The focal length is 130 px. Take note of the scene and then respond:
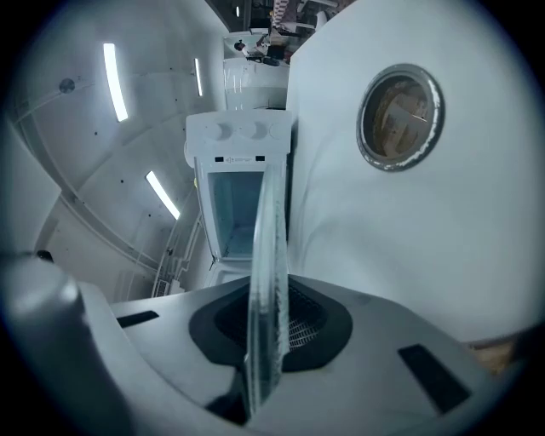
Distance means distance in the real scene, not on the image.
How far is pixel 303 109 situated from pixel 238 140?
0.147 metres

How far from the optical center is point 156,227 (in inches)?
94.42

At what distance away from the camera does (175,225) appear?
2.696m

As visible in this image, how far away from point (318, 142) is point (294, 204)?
178 mm

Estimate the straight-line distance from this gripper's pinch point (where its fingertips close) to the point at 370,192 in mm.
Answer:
107

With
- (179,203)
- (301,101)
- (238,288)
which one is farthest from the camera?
(179,203)

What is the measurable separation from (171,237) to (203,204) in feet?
10.387

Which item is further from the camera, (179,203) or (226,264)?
(179,203)

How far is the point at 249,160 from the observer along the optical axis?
293 mm

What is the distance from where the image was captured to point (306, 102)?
0.191 metres

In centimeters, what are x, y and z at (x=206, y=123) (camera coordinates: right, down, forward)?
(-14.4, -19.1, 21.8)

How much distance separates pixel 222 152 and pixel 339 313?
342 mm

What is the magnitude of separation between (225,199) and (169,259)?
10.204 ft

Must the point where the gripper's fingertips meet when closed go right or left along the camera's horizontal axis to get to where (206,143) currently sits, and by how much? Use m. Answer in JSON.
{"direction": "left", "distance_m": 0.142}

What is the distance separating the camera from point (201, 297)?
0.207 feet

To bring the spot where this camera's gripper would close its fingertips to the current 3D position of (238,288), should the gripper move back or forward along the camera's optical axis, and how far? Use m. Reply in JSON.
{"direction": "back", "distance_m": 0.029}

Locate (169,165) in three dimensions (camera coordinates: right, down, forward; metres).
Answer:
(-2.786, -1.297, 2.700)

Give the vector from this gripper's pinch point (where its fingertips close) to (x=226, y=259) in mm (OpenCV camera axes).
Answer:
(-154, 97, 298)

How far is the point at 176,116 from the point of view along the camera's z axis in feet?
8.488

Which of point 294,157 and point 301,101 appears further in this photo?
point 294,157

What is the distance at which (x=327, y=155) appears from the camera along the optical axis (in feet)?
0.473

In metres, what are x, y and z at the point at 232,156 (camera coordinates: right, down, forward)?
(-0.101, -0.141, 0.286)

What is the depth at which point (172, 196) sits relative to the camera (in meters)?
2.900

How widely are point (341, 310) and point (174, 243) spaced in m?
3.595

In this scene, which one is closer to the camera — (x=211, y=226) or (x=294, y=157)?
(x=294, y=157)

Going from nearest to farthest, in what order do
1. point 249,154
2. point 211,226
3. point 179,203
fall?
point 249,154 < point 211,226 < point 179,203

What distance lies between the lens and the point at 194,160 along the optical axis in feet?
0.915
